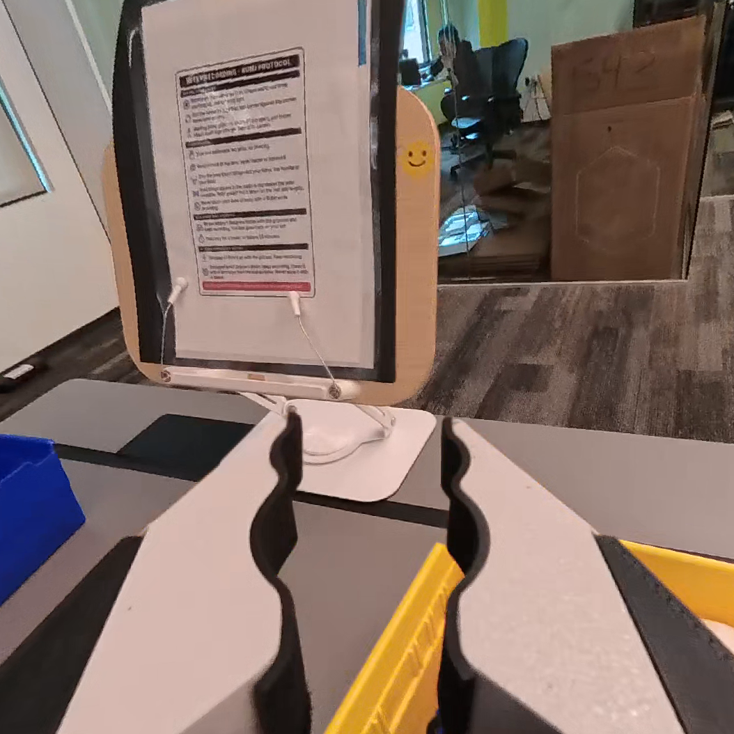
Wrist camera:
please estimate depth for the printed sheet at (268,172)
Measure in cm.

49.1 centimetres.

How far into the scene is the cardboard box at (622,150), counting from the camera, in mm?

2467 millimetres.

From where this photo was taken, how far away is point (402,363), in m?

0.460 metres.

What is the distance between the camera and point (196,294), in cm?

54.7 centimetres.

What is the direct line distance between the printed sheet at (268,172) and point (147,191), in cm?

13.6 centimetres.

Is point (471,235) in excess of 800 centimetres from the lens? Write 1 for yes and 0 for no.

0

